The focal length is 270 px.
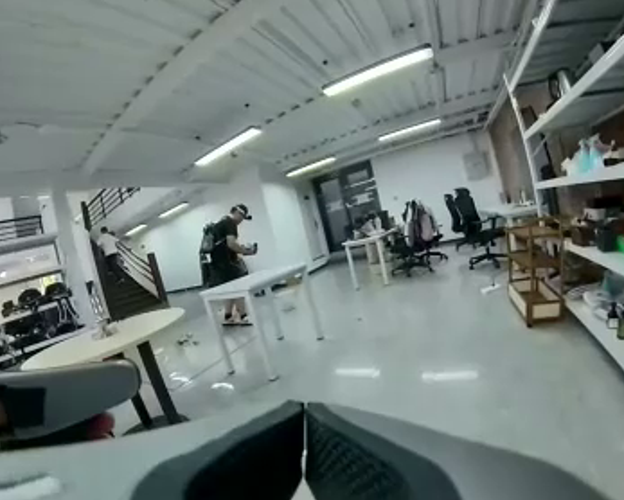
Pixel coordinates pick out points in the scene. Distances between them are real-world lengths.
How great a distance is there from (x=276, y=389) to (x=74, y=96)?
324.1 cm

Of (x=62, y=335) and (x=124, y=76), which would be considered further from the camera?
(x=62, y=335)

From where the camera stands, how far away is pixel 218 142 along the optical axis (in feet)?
14.067

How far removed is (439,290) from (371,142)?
331.9 centimetres

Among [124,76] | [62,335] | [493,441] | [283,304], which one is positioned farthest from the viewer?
[283,304]

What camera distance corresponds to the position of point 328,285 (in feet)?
16.452

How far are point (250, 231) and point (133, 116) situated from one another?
3.031 m

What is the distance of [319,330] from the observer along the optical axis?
2.513 meters

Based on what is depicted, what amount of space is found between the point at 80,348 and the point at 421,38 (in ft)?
13.363

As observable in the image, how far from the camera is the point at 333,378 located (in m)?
1.765

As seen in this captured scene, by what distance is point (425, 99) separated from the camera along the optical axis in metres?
4.357

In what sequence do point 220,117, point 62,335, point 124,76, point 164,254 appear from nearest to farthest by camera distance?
point 124,76, point 62,335, point 220,117, point 164,254

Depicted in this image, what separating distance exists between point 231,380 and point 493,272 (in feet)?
11.078

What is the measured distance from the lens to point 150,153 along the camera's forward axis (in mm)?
3739

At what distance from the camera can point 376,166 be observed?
5.257m

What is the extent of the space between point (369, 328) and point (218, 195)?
163.96 inches

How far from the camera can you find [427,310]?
2.619 meters

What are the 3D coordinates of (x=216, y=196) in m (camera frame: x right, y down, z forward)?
(-1.940, -1.102, 5.321)

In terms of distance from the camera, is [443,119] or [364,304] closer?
[364,304]

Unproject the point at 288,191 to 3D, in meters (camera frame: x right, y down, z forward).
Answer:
(-0.482, -1.221, 5.569)

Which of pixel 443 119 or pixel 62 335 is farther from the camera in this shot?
pixel 443 119

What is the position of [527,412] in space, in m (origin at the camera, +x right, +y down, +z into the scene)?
(1.020, 0.741, 0.944)

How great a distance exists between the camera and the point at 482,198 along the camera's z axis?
193.76 inches
